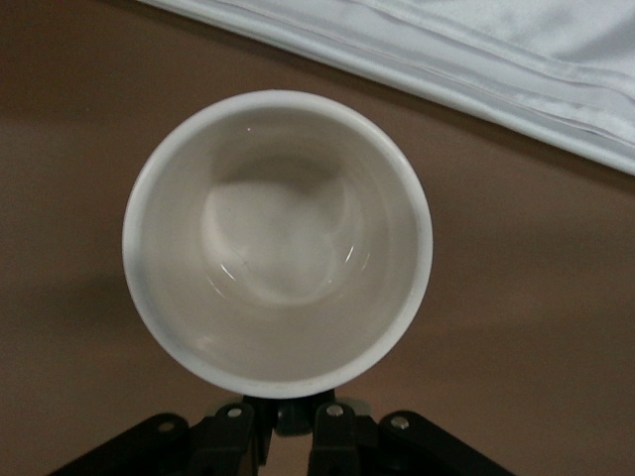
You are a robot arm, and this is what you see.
Q: What's the as-the-crow-flies distance from the mug at x=279, y=243 to the spot at pixel x=62, y=227 (meters)?
A: around 0.145 meters
Q: Estimate the real-world distance between the spot at pixel x=255, y=263 and the spot at pixel x=74, y=217. Measure in meters.
A: around 0.127 meters
Q: Would you say the mug at x=279, y=243 lies more than 0.4 meters from where the camera is? True or false?
A: false
Q: I want to know how far the spot at pixel x=255, y=263 is from the camera. Measure in meters.
A: around 0.201 meters
Q: Compute the depth of the spot at pixel x=62, y=227 in camera coordinates. Measure in meters.
A: around 0.238 meters
Q: Let me know the depth of the spot at pixel x=74, y=217. Measure in meters.
A: around 0.237 meters
Q: 0.4 meters — is the spot at pixel x=84, y=295 closer than that to the camera? True or false?
A: true
